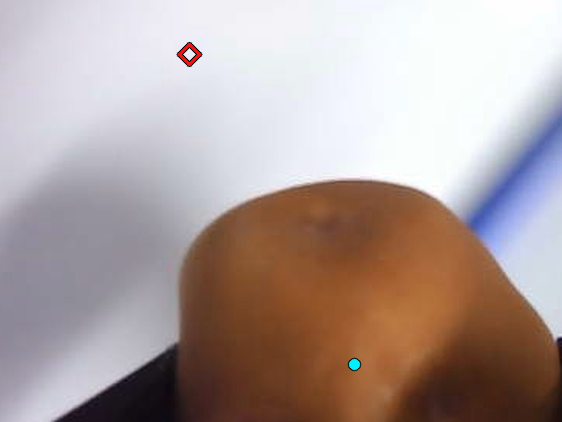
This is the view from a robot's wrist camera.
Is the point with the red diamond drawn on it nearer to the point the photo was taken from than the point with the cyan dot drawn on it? nope
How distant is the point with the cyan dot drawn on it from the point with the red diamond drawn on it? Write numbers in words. one hundred seventy-one millimetres
